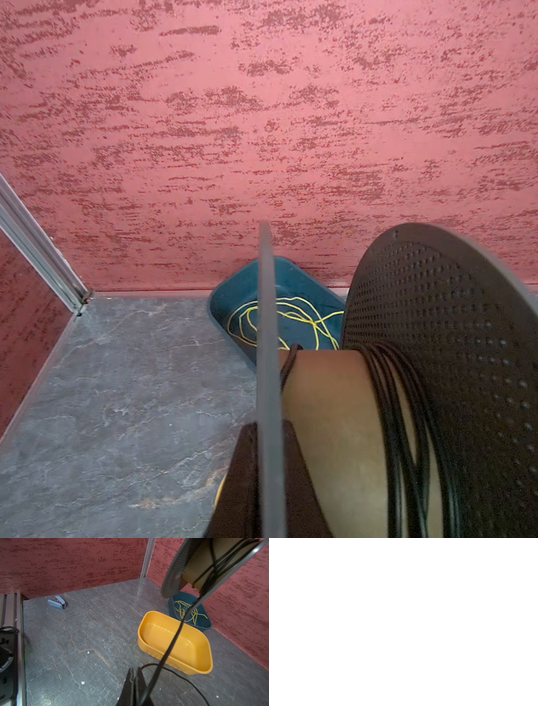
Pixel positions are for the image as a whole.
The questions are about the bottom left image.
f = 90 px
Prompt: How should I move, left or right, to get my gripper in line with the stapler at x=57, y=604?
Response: left

